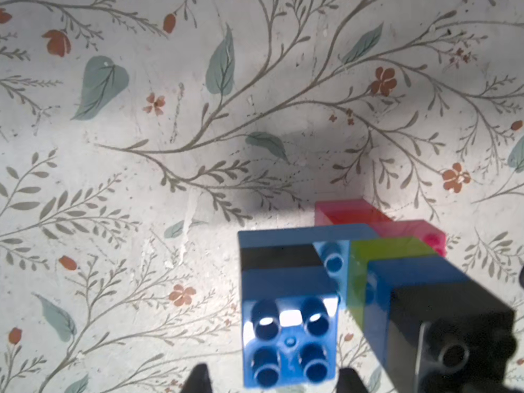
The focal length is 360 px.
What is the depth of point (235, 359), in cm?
22.3
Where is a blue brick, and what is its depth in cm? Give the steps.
Location: (289, 298)
Opposite edges: (242, 329), (336, 326)
Size in the image = √((336 − 242)² + (329 − 326)²) = 94 px
Physical size ≈ 3.0 cm
Depth = focal length × physical size ÷ size in the image = 360 × 3.0 ÷ 94 = 11.5 cm
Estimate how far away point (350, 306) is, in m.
0.153
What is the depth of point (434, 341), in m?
0.101
